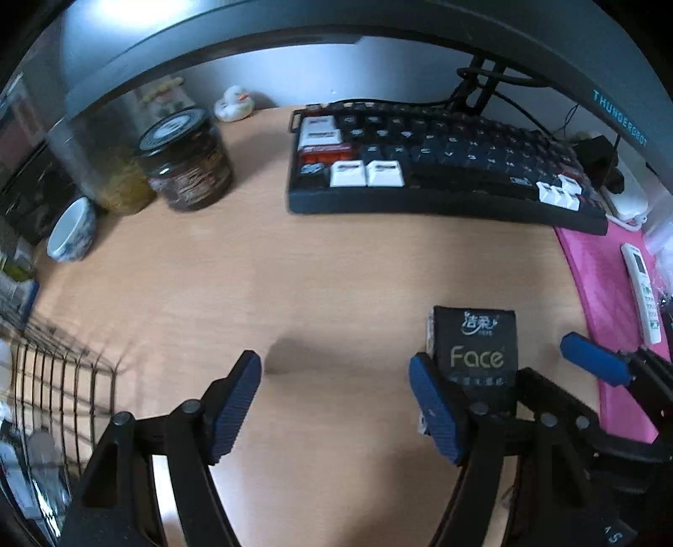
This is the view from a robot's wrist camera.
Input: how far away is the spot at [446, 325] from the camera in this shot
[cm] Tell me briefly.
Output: Looking through the camera, the spot at [446, 325] is about 11.2 cm away.
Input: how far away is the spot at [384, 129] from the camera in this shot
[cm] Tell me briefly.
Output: Looking through the camera, the spot at [384, 129] is about 16.5 cm away.
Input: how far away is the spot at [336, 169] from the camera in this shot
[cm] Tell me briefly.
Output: Looking through the camera, the spot at [336, 169] is about 15.2 cm away.
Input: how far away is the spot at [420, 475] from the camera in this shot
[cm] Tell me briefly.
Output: Looking through the camera, the spot at [420, 475] is about 9.9 cm away.
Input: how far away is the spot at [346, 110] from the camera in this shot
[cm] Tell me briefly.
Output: Looking through the camera, the spot at [346, 110] is about 17.7 cm away.
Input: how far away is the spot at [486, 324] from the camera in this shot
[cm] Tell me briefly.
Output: Looking through the camera, the spot at [486, 324] is about 10.9 cm away.
